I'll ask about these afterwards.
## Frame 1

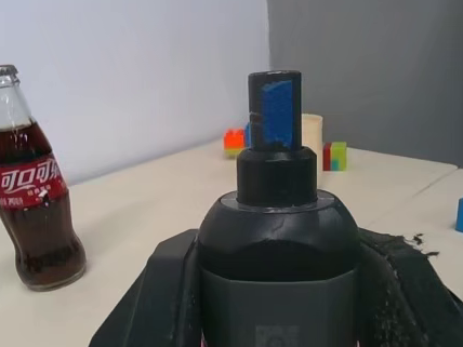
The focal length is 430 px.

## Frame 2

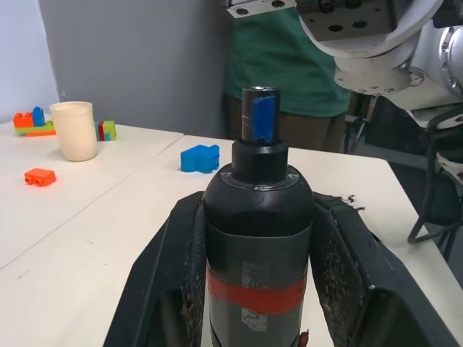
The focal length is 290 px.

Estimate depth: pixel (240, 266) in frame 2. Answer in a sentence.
Its depth is about 0.077 metres.

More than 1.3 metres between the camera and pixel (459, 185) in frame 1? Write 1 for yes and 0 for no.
0

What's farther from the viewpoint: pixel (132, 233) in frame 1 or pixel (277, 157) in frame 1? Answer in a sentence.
That would be pixel (132, 233) in frame 1.

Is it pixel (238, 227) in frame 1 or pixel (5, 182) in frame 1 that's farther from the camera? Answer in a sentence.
Pixel (5, 182) in frame 1, it's more distant.

